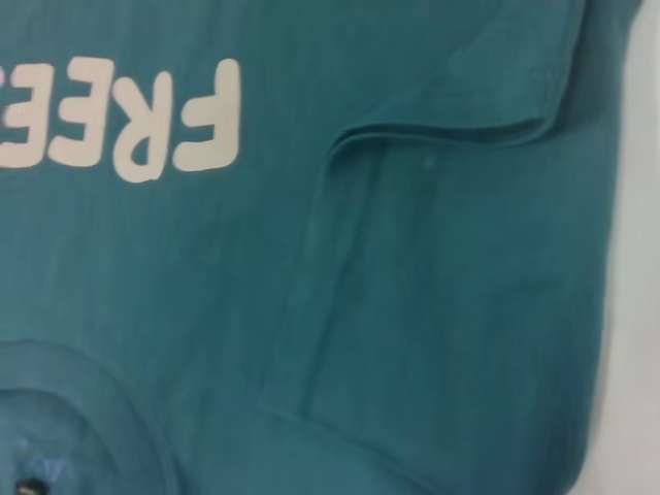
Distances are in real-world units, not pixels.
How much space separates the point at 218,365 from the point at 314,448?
0.188 feet

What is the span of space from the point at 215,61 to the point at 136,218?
0.09 metres

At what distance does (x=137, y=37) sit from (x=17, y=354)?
16.9 centimetres

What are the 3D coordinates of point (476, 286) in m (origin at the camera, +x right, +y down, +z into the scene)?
(0.058, 0.015, 0.257)

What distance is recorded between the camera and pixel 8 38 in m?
0.35

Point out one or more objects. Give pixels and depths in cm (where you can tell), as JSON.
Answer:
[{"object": "shirt", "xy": [433, 309], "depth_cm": 26.2}, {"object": "ribbed collar", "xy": [73, 413]}]

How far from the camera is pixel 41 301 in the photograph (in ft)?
1.04

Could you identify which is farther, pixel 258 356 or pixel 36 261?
pixel 36 261

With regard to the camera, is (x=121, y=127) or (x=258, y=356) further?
(x=121, y=127)

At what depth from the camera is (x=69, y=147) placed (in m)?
0.33

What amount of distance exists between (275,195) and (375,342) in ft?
0.27

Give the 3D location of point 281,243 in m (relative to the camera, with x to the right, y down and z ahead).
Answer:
(-0.025, -0.003, 0.288)

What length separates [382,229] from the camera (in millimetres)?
270

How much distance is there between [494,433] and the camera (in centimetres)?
24.8

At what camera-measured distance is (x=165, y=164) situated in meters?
0.31

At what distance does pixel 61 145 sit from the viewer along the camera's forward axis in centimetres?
33.2

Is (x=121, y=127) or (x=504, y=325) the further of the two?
(x=121, y=127)

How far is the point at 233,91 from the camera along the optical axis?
11.74 inches
